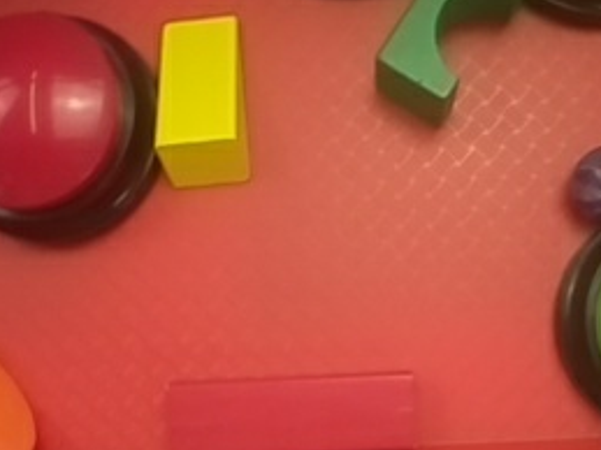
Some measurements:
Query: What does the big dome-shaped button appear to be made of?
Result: Shiny plastic
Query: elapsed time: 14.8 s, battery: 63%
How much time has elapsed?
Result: 14.8 s
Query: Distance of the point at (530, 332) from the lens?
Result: 283 millimetres
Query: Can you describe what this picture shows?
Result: Colorful blocks, round buttons with black rims and a small marbled ball are spread out on a red surface.
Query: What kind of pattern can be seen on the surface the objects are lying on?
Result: A faint crisscross, net-like pattern
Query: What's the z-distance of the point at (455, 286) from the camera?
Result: 289 millimetres
